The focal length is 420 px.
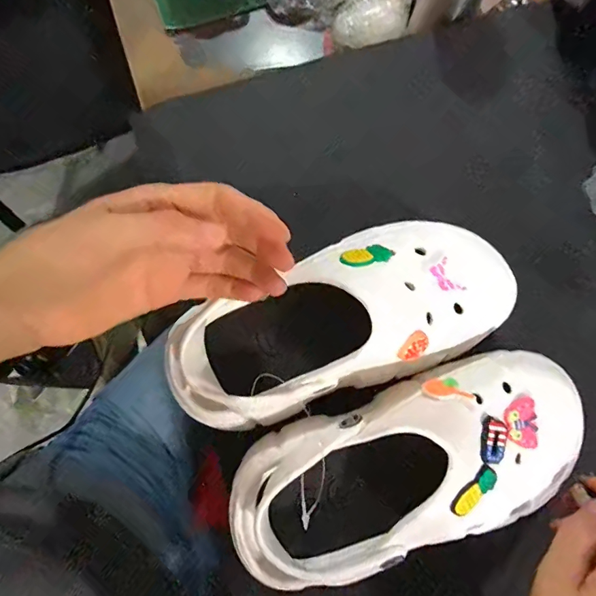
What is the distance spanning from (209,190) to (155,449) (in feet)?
1.210

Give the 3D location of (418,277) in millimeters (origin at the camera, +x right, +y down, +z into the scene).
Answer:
(78, -14, 274)

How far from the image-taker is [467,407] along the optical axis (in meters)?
0.248

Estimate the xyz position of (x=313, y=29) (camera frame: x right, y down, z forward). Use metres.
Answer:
(0.022, -0.362, 0.565)

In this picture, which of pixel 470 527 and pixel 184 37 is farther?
pixel 184 37

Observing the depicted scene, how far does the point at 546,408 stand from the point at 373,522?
12.9 cm

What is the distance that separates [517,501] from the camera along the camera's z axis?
0.864ft

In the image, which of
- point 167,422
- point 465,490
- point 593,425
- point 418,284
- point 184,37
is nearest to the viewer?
point 465,490

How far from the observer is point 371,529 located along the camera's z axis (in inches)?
9.57

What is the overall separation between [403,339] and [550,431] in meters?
0.113

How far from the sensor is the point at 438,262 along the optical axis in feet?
0.917

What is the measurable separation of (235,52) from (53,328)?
504mm

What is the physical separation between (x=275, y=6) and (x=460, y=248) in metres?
0.462

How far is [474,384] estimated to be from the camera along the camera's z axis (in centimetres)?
26.1

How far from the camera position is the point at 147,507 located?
0.458 m

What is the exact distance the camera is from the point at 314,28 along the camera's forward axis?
56.4 centimetres

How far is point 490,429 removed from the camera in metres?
0.246

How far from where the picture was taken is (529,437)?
0.840 feet

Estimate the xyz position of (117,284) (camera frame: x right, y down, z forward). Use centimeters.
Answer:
(-9.7, -0.8, 22.6)

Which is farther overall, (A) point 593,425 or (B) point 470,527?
(A) point 593,425

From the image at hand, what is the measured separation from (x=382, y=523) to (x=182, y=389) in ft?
0.478

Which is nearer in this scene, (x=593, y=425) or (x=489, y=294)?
(x=489, y=294)

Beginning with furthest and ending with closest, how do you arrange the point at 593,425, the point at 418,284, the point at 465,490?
the point at 593,425 > the point at 418,284 > the point at 465,490
